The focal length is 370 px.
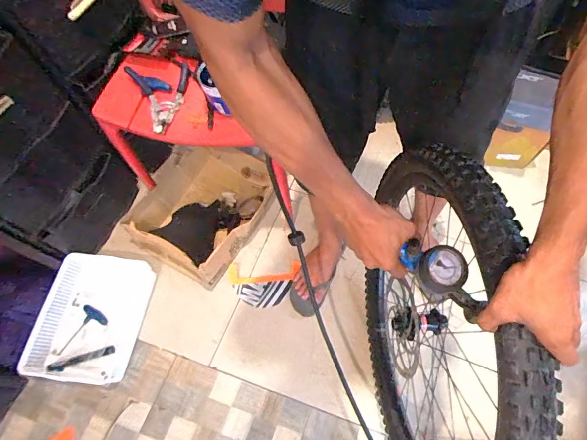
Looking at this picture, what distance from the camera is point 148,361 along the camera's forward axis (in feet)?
3.515

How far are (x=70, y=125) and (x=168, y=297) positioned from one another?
20.76 inches

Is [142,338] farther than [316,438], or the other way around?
[142,338]

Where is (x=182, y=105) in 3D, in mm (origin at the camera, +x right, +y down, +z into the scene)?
(-252, -264, 883)

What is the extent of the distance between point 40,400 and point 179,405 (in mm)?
365

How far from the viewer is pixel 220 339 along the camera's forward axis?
108.3 cm

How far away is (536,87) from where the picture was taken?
3.191 ft

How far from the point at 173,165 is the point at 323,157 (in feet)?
3.295

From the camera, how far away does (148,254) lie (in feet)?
3.874

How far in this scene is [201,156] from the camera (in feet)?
4.334

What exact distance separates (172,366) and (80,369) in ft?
0.789

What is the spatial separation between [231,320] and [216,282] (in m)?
0.119

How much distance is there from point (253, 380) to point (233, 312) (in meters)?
0.197

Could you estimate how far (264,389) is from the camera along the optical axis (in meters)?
1.015

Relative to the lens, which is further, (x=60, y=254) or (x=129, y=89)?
(x=60, y=254)

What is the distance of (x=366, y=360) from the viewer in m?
1.029

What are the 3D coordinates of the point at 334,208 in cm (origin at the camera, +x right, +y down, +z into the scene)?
(5.5, -1.5, 48.2)

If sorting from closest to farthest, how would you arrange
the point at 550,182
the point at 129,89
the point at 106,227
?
the point at 550,182
the point at 129,89
the point at 106,227

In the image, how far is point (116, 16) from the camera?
1.035m

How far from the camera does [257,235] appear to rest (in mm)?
1211

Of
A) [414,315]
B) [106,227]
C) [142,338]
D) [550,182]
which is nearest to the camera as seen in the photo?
[550,182]

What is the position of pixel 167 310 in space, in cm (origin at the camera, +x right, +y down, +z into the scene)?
(-36.6, 26.6, 113.6)

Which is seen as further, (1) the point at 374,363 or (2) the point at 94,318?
(2) the point at 94,318
